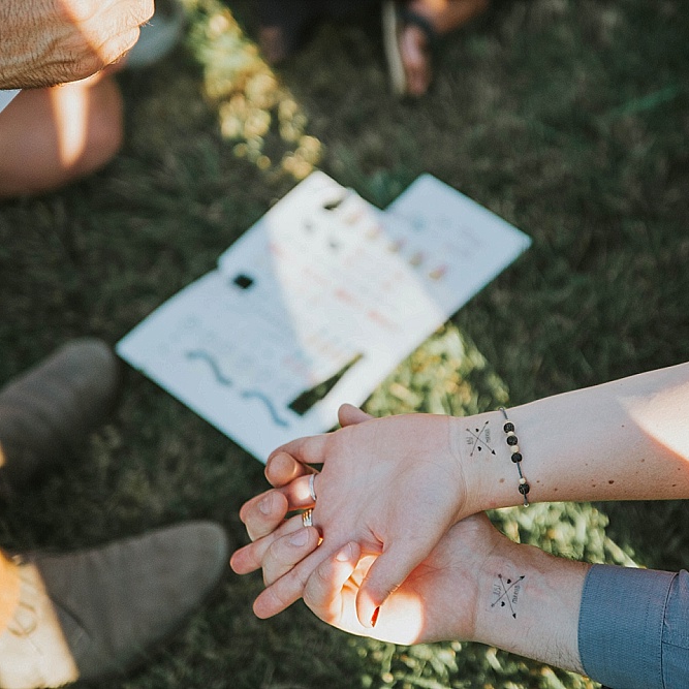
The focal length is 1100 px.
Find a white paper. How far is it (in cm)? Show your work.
Pixel: (318, 306)
Endpoints: (163, 386), (495, 216)
Apparent size = sqrt((495 - 163)^2 + (386 - 216)^2) = 373 px
True size ≈ 31.0 cm
Depth = focal length * true size / apparent size = 1100 * 31.0 / 373 = 91.4 cm
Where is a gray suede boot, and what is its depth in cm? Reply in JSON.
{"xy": [39, 418], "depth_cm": 84.5}
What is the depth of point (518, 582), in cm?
67.7
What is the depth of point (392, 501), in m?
0.668
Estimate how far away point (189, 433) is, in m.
0.868
